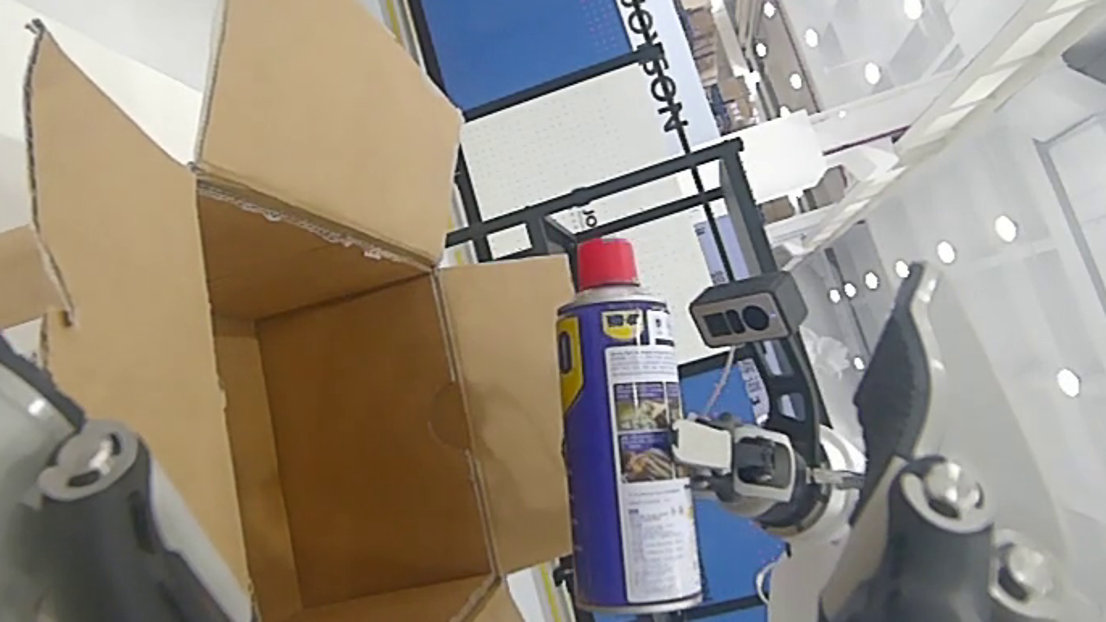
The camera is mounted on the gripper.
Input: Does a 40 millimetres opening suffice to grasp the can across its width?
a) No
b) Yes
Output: a)
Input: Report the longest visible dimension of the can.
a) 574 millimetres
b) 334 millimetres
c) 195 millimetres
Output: c)
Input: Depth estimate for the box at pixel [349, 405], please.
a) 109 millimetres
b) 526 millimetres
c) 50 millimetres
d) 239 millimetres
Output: b)
